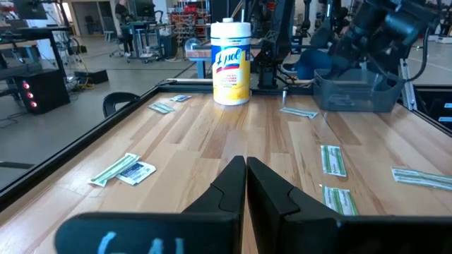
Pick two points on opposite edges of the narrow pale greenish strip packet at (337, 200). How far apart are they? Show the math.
Real size ≈ 4.0 cm
Opposite edges: (323, 198), (354, 203)
Size in pixels = √((354 − 323)² + (203 − 198)²) = 31 px
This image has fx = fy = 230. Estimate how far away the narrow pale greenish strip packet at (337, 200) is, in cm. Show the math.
Depth = focal length × real size / size in pixels = 230 × 4.0 / 31 = 29.7 cm
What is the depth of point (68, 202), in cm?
32.2
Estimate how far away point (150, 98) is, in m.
0.709
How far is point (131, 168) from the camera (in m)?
0.388
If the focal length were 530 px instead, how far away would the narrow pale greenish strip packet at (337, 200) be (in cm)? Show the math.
Depth = focal length × real size / size in pixels = 530 × 4.0 / 31 = 68.4 cm
